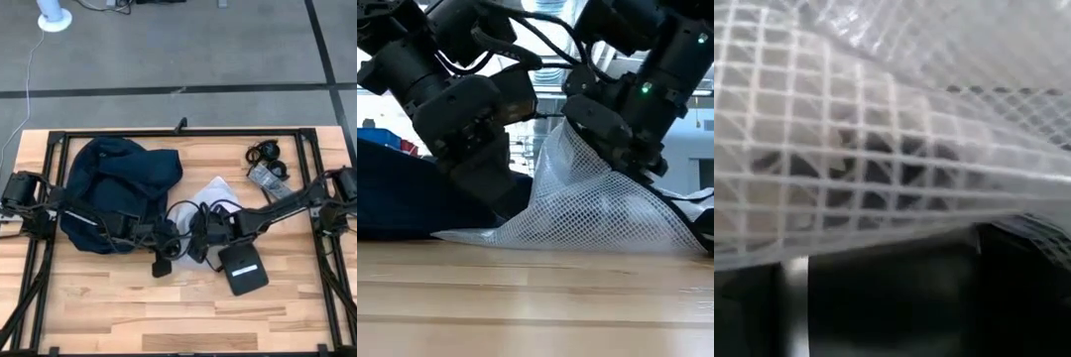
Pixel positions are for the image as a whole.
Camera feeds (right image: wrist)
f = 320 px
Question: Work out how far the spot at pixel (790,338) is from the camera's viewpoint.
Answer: Looks like 7.9 cm.

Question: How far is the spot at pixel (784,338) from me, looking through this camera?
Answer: Somewhere near 7.7 cm.

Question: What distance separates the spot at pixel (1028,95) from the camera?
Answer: Roughly 9.6 cm from the viewpoint.

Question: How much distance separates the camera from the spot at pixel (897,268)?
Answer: Approximately 8.6 cm.

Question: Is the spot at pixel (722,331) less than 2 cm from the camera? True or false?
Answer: false

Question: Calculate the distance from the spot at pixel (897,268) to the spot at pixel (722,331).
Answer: Somewhere around 4.9 cm.

